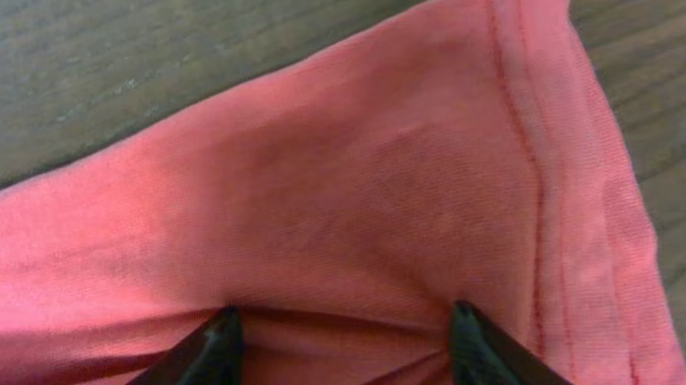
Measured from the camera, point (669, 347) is 9.4 cm away.
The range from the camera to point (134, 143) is 10.2 cm.
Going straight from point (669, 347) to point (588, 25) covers 8.2 cm.
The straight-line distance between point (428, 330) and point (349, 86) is 6.3 cm.
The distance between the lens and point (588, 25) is 10.3 cm.
